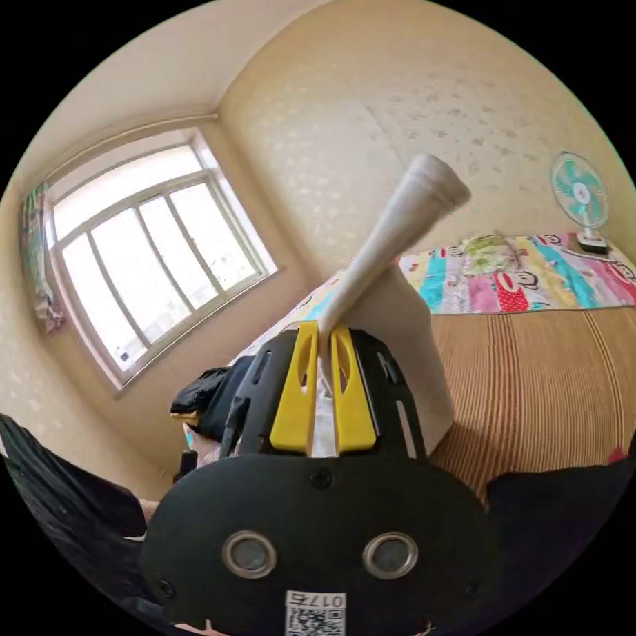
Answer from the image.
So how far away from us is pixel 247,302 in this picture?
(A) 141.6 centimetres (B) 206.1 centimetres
(B)
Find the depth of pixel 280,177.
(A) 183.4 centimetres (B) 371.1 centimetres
(A)
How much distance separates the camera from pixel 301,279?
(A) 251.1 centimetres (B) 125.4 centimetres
(A)
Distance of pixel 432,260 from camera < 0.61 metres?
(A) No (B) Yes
(A)
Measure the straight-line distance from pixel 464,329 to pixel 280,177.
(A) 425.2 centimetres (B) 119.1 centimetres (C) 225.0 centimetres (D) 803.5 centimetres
(C)
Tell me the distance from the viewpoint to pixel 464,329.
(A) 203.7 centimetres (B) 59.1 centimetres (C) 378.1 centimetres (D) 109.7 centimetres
(B)
